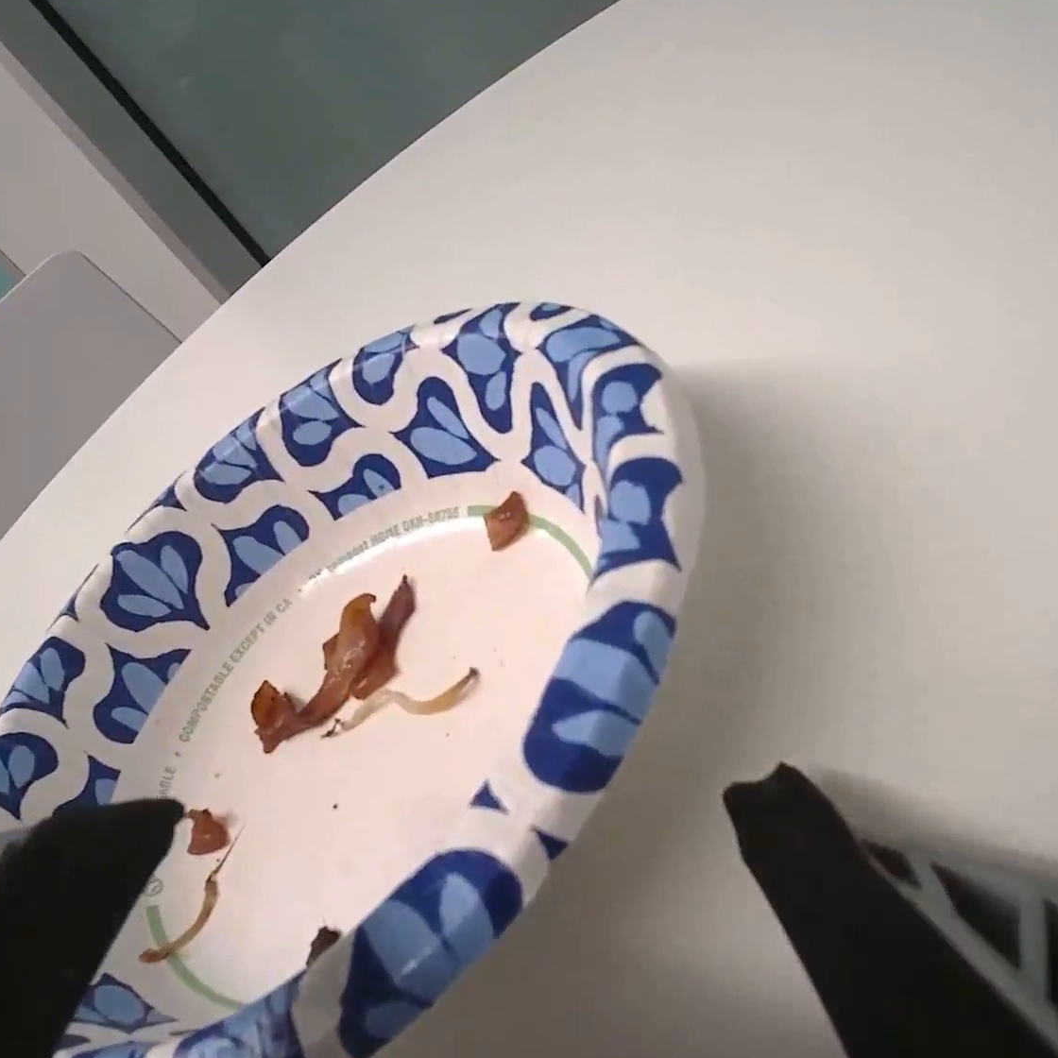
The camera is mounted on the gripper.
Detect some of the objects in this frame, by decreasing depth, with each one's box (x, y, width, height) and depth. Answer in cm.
brown food scrap: [251, 681, 54, 73]; 22.3 cm
brown food scrap: [299, 593, 81, 136]; 21.9 cm

